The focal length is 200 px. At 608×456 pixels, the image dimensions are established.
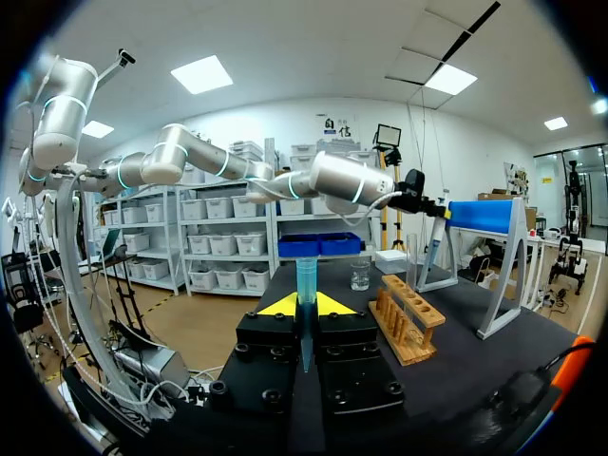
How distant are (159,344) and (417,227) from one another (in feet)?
10.67

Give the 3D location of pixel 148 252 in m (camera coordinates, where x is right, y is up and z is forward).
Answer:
(-2.316, -0.446, 2.213)

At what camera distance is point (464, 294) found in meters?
0.42

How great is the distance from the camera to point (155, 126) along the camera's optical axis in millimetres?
2440

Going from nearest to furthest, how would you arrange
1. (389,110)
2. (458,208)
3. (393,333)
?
(393,333) → (458,208) → (389,110)

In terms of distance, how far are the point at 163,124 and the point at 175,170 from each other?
323.5 cm

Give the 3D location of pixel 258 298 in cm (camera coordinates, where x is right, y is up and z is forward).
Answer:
(-57.4, -90.4, 218.0)

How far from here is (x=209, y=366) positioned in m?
0.99

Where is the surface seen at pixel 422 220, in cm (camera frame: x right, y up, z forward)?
(161.6, 1.0, 250.9)

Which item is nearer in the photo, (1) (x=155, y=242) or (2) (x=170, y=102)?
(2) (x=170, y=102)

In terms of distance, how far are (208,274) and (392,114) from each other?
129.46 inches

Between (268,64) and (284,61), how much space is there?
0.18m

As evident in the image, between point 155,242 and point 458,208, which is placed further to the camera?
point 155,242

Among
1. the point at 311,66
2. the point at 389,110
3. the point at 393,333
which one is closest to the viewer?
the point at 393,333

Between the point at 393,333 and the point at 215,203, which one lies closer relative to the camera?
the point at 393,333

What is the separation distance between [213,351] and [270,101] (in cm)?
303.3

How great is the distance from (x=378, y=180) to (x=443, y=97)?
304.0 cm

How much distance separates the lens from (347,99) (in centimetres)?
247.2

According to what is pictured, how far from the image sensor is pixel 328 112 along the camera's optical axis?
2.49 metres

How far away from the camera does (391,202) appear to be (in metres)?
0.45

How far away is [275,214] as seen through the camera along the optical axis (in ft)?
6.79

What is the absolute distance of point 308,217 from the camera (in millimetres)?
2044

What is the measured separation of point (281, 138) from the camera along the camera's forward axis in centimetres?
251.7
